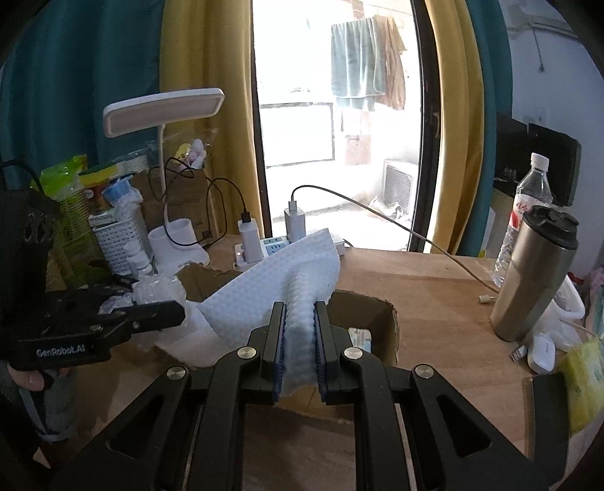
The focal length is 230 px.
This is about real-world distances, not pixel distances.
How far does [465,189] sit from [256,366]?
3.222ft

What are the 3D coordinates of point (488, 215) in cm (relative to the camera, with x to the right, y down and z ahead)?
(88.8, -14.6, 81.2)

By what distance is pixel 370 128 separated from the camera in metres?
1.487

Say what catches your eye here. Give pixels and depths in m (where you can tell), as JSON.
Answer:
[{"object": "water bottle", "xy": [529, 203]}, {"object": "box", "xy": [381, 314], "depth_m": 0.220}, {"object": "steel tumbler", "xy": [532, 279]}, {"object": "white foam sheet", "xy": [287, 279], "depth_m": 0.143}]

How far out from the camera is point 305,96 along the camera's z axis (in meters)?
1.513

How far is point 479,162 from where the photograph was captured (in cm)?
66.7

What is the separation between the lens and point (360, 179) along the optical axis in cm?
182.3

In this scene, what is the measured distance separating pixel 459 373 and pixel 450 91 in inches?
33.68

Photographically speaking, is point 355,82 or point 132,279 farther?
point 355,82

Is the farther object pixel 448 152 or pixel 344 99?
pixel 344 99

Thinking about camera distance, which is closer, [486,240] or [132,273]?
[132,273]

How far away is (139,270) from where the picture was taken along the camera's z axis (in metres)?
0.327

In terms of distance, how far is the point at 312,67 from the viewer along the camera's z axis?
1338 millimetres

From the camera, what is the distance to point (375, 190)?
1.837 metres

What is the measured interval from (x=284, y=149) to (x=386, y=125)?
879 millimetres

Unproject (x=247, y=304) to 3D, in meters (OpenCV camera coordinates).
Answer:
(-0.031, 0.035, 0.137)

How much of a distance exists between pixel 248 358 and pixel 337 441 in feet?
0.537

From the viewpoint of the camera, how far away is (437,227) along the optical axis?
0.826 meters
